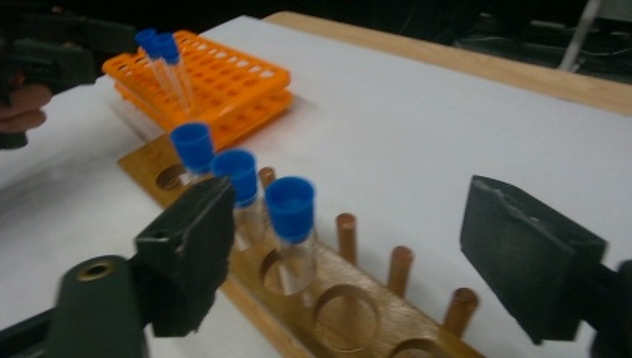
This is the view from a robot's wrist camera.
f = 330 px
hey, quick one: if someone slid the blue-capped tube seen at 291,191 over to the orange rack seen at 242,97, would it be getting closer to the camera or farther from it?
Answer: farther
Which way in the image, up or down, should the robot move the orange rack seen at 242,97 to put it at the blue-capped tube seen at 291,191?
Answer: down
In this gripper camera view, is the blue-capped tube seen at 291,191 too wide to fit between fingers that open to 0.9 inches? Return a boolean.
Answer: false
